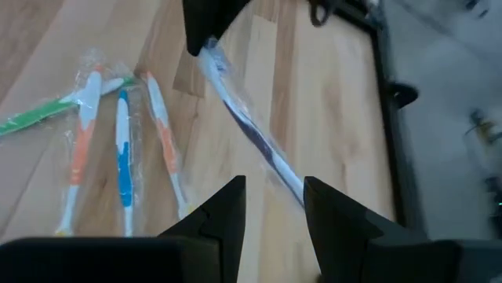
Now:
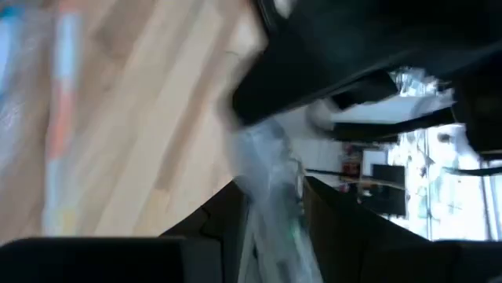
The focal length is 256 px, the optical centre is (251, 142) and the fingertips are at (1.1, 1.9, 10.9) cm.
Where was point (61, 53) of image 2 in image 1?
[153, 105]
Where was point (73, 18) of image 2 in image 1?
[156, 79]
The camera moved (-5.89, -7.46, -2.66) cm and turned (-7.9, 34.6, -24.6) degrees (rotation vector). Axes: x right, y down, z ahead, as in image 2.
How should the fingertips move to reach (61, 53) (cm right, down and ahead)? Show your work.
Match in image 1: (153, 105)
Lens distortion: small
Without the rotation = (153, 105) rotated by (7.9, -34.6, 24.6) degrees = (-67, -78)
Parallax in y = -78 - 53 = -131 px
Pixels from centre = -78 - 142 = -220 px
Depth = (focal length × move down - pixels from centre × move ahead) / parallax = (256 × (-7.46) - (-220) × (-2.66)) / (-131) = (-1909.76 - 585.2) / (-131) = -2494.96 / (-131) = 19.0 cm
Right of the camera ≈ -14.3 cm
Down from the camera ≈ -6.7 cm
From the fingertips = (right, down, depth) - fingertips = (-14.3, -6.7, 19.0) - (1.1, 1.9, 10.9) = (-15.4, -8.6, 8.1) cm
Between the fingers? no
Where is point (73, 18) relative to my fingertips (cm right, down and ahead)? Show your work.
Match in image 1: (156, 79)
Lens distortion: small
Without the rotation = (156, 79) rotated by (7.9, -34.6, 24.6) degrees = (-41, -113)
Parallax in y = -113 - 18 = -131 px
Pixels from centre = -113 - 142 = -255 px
Depth = (focal length × move down - pixels from centre × move ahead) / parallax = (256 × (-7.46) - (-255) × (-2.66)) / (-131) = (-1909.76 - 678.3) / (-131) = -2588.06 / (-131) = 19.8 cm
Right of the camera ≈ -14.0 cm
Down from the camera ≈ -9.7 cm
From the fingertips = (right, down, depth) - fingertips = (-14.0, -9.7, 19.8) - (1.1, 1.9, 10.9) = (-15.1, -11.6, 8.9) cm
Between the fingers? no
